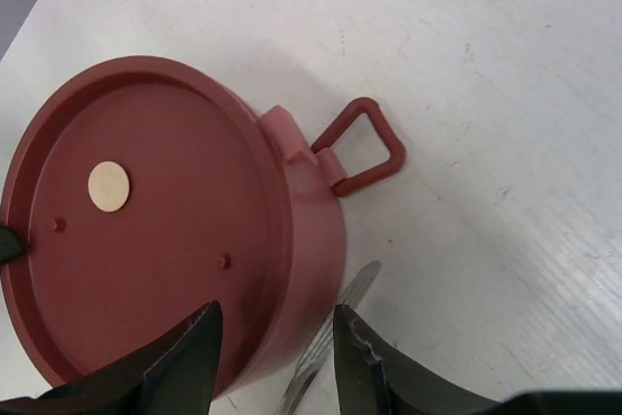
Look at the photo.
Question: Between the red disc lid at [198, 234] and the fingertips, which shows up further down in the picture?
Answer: the fingertips

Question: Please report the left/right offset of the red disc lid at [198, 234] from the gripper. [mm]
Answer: left by 31 mm

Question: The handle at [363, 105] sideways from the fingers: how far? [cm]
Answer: right by 3.8 cm

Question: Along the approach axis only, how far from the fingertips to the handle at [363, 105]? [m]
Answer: 0.109 m

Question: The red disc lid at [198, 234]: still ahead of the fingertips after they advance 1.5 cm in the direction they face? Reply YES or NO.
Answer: YES

